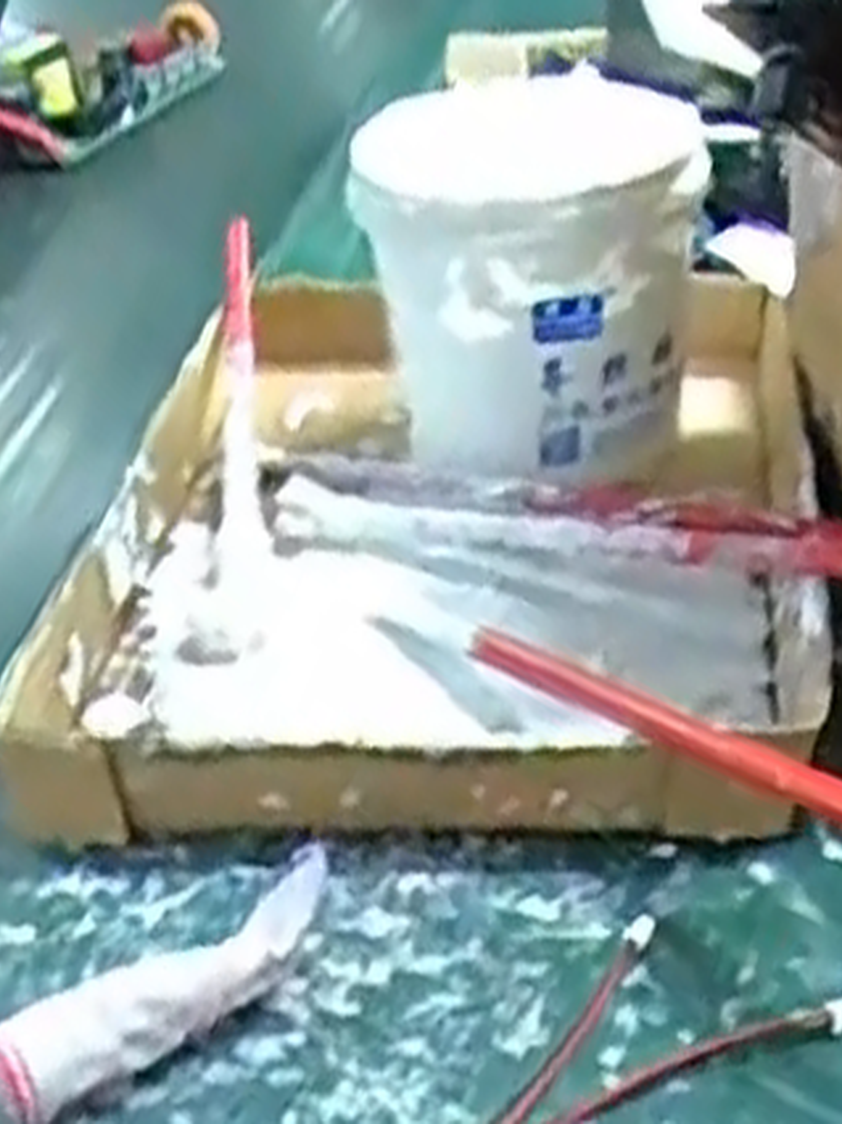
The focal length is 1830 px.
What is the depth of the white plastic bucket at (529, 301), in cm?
67.2
